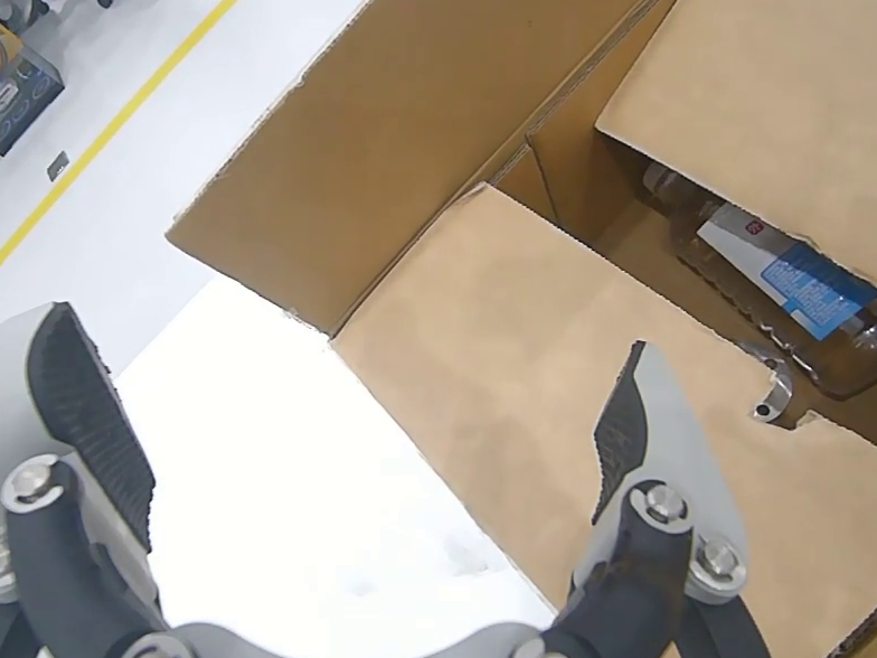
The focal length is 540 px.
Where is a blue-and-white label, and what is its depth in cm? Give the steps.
Location: (790, 271)
Endpoints: (718, 211), (852, 318)
Size in pixels = √((852 − 718)² + (318 − 211)²) = 171 px
Physical size ≈ 9.2 cm
Depth = focal length × physical size ÷ size in pixels = 540 × 9.2 ÷ 171 = 29.1 cm
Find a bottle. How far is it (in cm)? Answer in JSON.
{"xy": [845, 332], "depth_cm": 27.3}
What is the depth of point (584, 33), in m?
0.261
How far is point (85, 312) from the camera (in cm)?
169.5
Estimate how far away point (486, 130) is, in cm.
26.7
